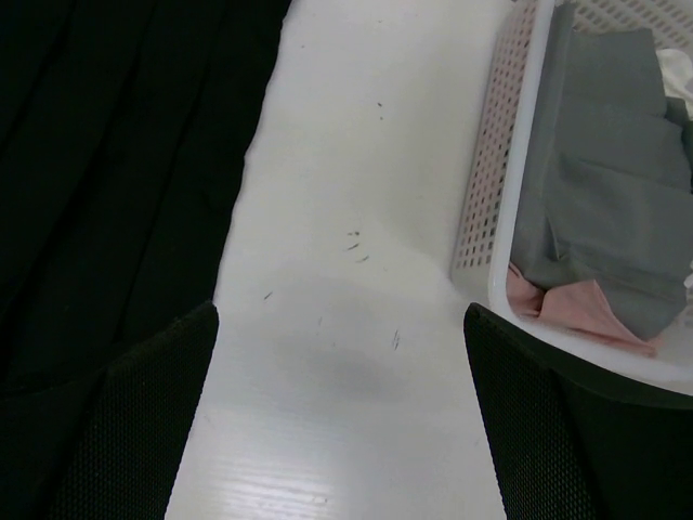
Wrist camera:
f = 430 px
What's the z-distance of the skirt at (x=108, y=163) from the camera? approximately 0.275 metres
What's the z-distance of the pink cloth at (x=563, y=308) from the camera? approximately 0.316 metres
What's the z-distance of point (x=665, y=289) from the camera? approximately 0.364 metres
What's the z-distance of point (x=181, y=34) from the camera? approximately 0.300 metres
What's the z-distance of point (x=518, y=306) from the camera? approximately 0.329 metres
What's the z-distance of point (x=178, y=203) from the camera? approximately 0.289 metres
